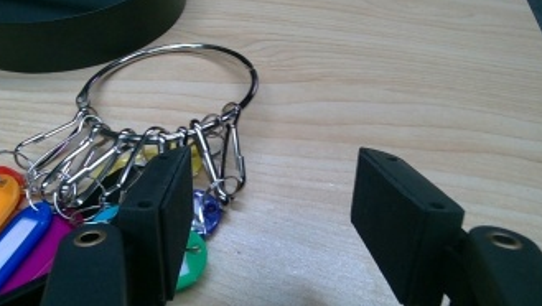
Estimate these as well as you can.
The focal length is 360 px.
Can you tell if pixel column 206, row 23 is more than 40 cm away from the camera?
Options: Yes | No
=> No
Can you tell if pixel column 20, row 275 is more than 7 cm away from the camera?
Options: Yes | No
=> Yes
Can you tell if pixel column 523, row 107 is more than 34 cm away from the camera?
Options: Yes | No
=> No
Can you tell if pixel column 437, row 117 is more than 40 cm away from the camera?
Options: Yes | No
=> No
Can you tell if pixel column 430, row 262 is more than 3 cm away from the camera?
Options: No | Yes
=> Yes
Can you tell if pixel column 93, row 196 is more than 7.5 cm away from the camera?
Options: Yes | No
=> Yes
